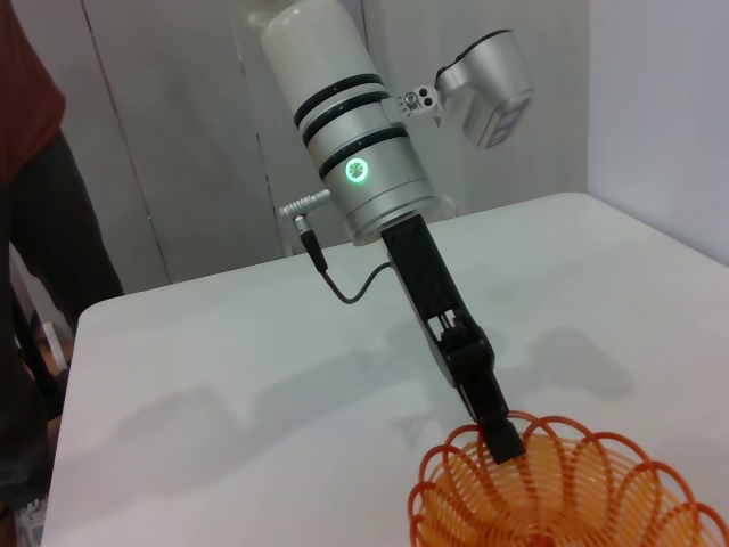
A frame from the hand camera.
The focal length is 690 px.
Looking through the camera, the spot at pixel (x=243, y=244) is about 208.1 cm away.
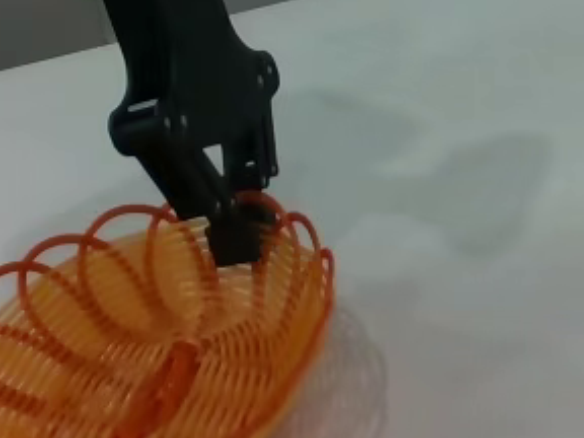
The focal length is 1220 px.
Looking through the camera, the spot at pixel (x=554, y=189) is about 57.4 cm away.
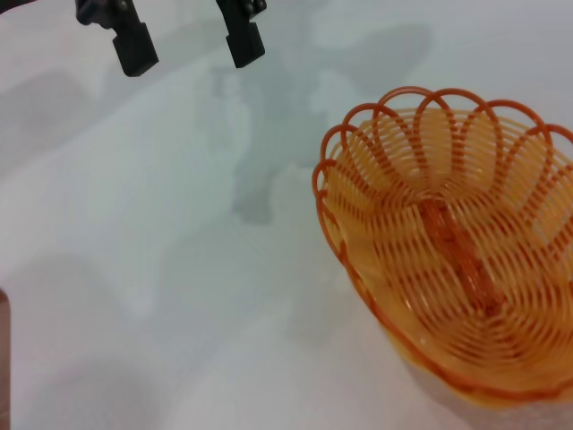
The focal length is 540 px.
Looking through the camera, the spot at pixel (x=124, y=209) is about 36.6 cm away.
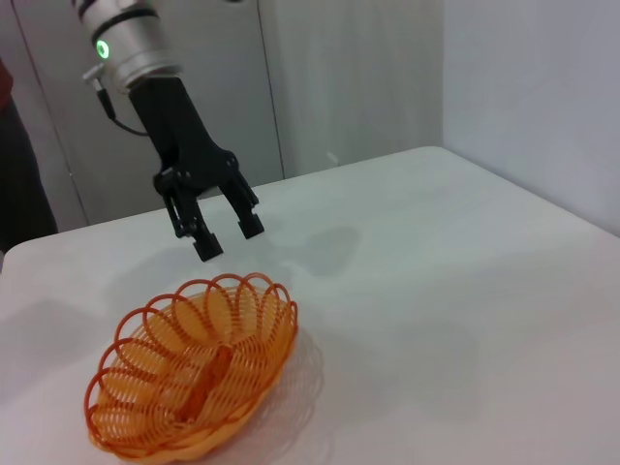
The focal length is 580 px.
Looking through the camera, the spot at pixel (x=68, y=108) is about 182.4 cm away.
